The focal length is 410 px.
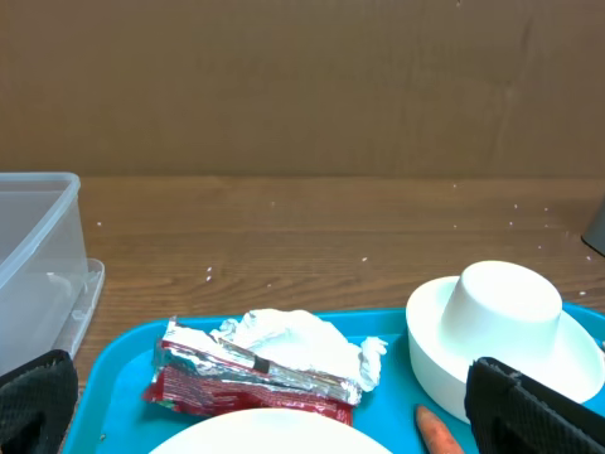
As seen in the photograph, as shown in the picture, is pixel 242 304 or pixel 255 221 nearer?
pixel 242 304

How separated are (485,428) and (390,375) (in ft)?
0.747

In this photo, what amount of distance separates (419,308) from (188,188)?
38.3 centimetres

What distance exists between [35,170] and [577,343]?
2.240 feet

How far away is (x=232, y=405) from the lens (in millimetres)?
250

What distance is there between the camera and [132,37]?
1.674 feet

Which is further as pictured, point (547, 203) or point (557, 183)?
point (557, 183)

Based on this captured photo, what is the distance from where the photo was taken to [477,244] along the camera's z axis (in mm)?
478

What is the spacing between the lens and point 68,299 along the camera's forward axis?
333mm

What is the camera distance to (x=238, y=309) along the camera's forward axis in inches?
14.26

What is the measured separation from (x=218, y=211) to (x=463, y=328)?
0.342 metres

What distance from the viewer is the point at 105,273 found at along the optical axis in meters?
0.398

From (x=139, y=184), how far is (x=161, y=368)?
39.5cm

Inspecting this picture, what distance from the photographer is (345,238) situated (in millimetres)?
475

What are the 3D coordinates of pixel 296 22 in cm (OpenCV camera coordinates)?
(-0.8, -26.0, 51.9)

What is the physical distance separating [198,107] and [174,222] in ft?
0.583

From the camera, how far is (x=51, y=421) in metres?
0.081

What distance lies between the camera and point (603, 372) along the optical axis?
0.844ft

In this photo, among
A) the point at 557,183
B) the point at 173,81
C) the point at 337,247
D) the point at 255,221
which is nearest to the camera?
the point at 337,247

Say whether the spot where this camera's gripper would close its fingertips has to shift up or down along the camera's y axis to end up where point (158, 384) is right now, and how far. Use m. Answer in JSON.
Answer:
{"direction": "down", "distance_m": 0.064}

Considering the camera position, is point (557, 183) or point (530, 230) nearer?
point (530, 230)

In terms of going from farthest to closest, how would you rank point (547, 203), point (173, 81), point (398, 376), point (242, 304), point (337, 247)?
point (547, 203)
point (173, 81)
point (337, 247)
point (242, 304)
point (398, 376)

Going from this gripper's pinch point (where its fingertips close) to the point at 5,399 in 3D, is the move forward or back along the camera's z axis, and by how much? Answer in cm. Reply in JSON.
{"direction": "back", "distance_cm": 2.8}

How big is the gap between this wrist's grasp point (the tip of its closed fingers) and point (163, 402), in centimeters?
19.1

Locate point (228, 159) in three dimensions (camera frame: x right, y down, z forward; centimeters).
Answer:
(-11.1, -10.1, 60.7)

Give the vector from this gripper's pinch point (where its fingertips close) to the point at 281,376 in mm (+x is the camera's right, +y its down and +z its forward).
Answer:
(-5, 57, 153)

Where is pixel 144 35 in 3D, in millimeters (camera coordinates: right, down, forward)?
(-203, -245, 511)
